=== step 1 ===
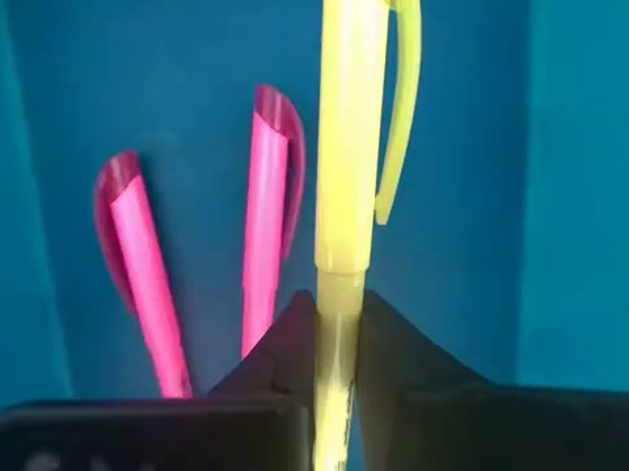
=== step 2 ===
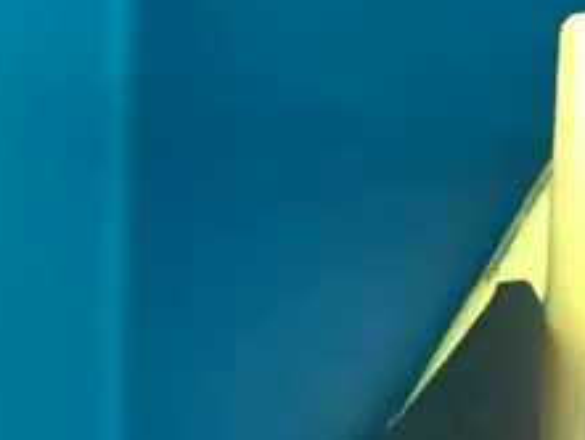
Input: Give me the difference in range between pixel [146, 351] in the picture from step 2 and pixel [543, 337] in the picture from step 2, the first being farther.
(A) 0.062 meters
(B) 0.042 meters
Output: A
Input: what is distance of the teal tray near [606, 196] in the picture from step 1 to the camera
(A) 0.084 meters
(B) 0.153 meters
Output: B
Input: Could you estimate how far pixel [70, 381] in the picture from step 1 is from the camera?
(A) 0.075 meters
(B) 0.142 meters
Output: B
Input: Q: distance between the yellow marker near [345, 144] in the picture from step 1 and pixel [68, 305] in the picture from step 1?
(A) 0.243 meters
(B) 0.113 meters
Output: B
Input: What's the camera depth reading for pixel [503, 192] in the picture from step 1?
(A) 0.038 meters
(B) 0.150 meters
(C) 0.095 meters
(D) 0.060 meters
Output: B
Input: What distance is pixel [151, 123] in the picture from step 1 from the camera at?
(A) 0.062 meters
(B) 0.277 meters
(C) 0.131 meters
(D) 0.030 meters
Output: C
